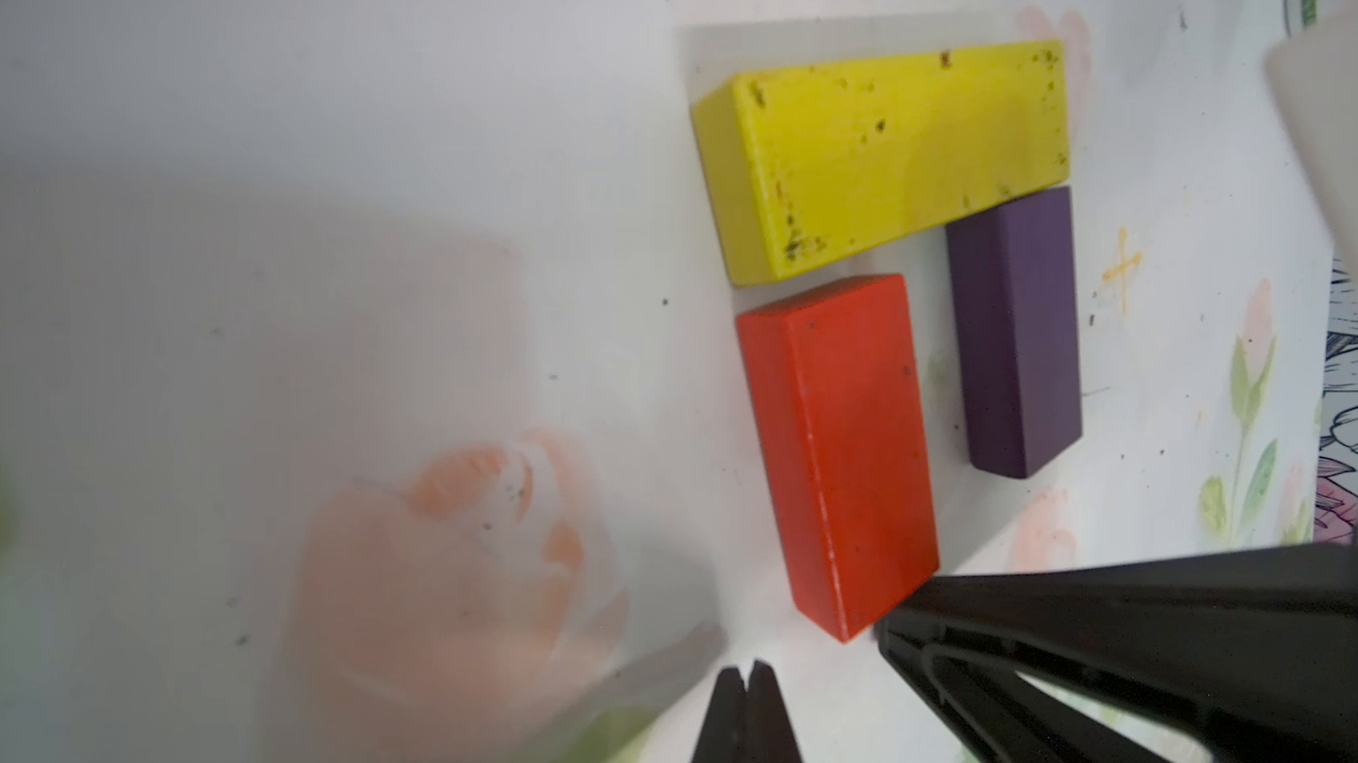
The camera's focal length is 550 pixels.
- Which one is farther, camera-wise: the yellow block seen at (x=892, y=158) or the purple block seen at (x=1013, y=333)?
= purple block
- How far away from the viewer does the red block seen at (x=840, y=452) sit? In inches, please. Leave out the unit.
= 4
